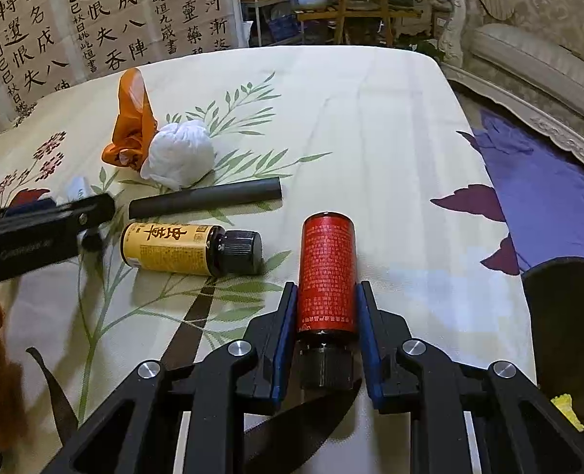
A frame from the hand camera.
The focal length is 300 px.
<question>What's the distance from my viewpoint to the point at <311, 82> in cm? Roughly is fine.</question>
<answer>about 25 cm</answer>
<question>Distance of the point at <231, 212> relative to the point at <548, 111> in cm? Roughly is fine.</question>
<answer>about 154 cm</answer>
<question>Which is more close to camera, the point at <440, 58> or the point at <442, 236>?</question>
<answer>the point at <442, 236></answer>
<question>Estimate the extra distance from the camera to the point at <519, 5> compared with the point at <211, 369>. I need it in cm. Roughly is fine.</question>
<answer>about 93 cm</answer>
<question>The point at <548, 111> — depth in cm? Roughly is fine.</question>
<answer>about 92 cm</answer>
